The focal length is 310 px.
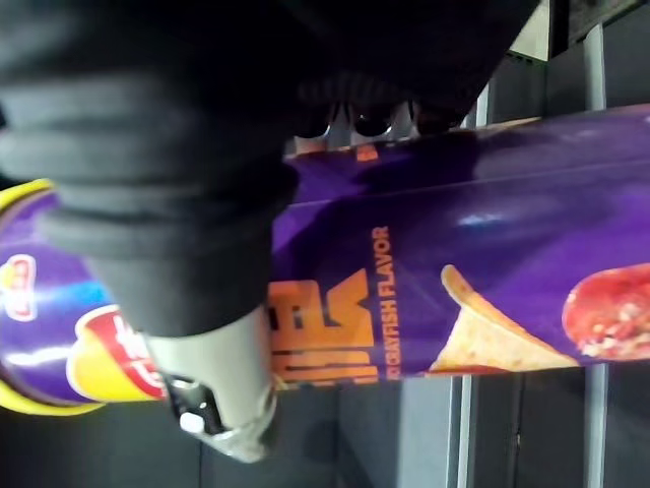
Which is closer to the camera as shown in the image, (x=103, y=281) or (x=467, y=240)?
(x=103, y=281)

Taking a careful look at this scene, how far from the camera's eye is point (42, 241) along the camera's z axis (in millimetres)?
87

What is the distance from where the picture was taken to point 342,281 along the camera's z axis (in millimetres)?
78

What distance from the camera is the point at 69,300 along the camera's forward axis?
8.5 centimetres

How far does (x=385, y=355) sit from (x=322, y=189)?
4.8cm

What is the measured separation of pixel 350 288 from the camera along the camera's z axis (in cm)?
7.8

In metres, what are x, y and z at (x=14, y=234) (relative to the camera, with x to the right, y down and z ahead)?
(-0.089, -0.007, 0.090)

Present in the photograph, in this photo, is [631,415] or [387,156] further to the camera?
[631,415]

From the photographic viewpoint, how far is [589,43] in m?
0.469

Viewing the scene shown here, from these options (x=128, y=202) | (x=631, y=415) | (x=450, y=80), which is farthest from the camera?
(x=631, y=415)

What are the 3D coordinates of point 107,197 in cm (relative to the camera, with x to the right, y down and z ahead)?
(-3.2, -0.9, 4.7)

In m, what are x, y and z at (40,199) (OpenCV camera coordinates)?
(-0.086, -0.018, 0.095)

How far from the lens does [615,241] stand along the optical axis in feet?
0.235

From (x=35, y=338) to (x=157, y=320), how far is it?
0.059 metres

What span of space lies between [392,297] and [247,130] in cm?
5.2

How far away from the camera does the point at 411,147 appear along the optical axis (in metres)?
0.087

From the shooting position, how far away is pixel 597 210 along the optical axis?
72 mm

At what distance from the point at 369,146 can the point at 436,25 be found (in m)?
0.039

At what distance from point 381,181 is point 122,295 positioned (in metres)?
0.064

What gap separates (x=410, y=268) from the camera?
0.077 metres

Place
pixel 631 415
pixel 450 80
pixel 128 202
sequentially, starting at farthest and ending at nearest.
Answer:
pixel 631 415 → pixel 450 80 → pixel 128 202

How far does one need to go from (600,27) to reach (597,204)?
2.056 ft

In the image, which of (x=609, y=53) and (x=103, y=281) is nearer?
(x=103, y=281)
